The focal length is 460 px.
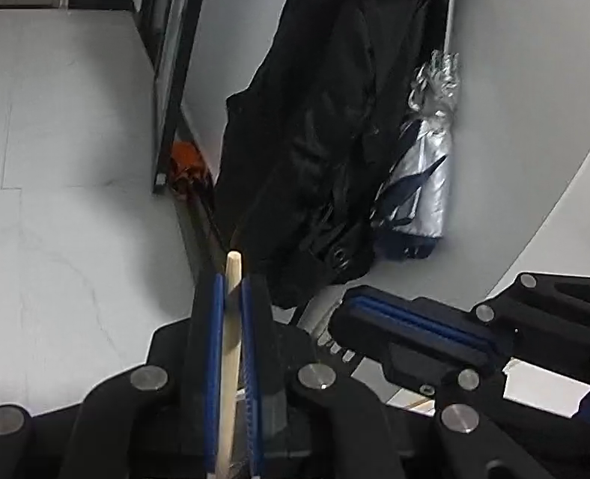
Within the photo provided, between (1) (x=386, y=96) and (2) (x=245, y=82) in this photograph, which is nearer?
(1) (x=386, y=96)

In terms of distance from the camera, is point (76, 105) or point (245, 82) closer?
point (245, 82)

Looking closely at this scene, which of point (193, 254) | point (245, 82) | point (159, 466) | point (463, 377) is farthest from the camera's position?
point (193, 254)

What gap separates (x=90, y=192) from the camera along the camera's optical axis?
1.067m

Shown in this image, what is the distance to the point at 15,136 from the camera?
1119 mm

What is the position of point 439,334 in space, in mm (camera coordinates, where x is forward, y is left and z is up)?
(141, -47, -31)

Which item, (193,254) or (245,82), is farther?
(193,254)

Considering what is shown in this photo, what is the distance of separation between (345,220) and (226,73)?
65.2 centimetres

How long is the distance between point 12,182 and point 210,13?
66.6 cm

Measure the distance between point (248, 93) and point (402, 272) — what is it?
329 millimetres

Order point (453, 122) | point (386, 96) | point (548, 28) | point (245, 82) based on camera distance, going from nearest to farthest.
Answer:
point (548, 28)
point (386, 96)
point (453, 122)
point (245, 82)

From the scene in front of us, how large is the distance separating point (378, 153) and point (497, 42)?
0.175 m

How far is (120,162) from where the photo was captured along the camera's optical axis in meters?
1.187

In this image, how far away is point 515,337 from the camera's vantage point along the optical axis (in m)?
0.147

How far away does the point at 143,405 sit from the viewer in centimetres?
7.4

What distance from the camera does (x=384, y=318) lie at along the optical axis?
142 mm

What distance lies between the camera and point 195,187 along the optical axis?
111.2 cm

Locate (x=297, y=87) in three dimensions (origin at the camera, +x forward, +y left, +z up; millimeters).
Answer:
(516, -5, 175)

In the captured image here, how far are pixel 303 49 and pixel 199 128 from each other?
30.28 inches

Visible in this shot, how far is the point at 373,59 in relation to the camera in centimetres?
40.7

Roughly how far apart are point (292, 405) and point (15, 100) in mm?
1528

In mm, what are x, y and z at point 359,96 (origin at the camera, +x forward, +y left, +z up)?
(424, -63, 134)

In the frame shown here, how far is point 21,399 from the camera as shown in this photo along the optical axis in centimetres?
66.2
